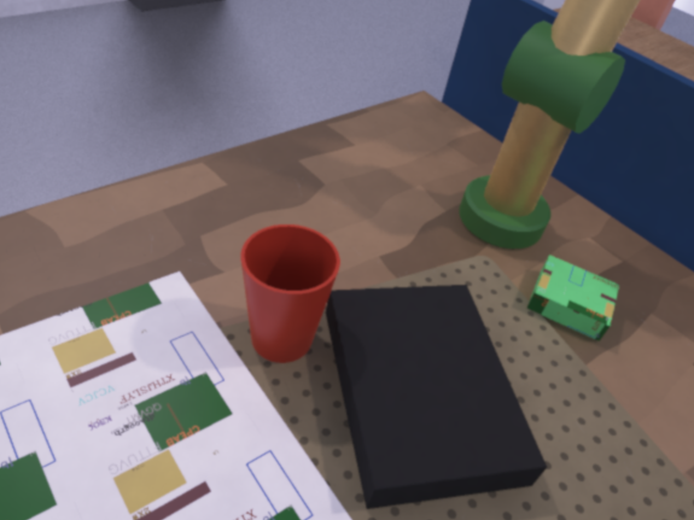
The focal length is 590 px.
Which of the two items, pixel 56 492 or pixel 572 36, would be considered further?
pixel 572 36

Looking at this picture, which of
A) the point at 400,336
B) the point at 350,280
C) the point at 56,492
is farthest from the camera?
the point at 350,280

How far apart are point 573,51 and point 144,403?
500 mm

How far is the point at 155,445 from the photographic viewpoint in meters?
0.461

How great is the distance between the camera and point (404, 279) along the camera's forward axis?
2.076 ft

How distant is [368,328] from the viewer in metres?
0.531

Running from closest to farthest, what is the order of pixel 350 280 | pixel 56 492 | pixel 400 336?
pixel 56 492, pixel 400 336, pixel 350 280

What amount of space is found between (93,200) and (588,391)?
550 mm

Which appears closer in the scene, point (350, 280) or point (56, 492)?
point (56, 492)

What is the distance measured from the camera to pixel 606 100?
0.606 m

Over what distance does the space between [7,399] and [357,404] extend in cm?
27.6

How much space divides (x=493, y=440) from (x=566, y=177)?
545 mm

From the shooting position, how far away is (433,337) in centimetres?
53.5

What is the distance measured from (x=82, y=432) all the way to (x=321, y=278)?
224 millimetres

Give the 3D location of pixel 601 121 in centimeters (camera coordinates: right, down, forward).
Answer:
(35.4, -19.3, 81.2)

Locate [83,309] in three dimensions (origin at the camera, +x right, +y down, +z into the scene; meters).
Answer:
(-0.240, 0.045, 0.543)

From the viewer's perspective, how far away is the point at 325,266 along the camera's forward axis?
51.0 centimetres

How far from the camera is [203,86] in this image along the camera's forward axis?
2467 mm

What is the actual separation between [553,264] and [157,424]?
1.424ft

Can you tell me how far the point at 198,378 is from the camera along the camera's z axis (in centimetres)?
50.9

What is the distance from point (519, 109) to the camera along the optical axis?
62.1 cm

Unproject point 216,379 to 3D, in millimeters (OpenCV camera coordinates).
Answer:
(-112, 103, 511)
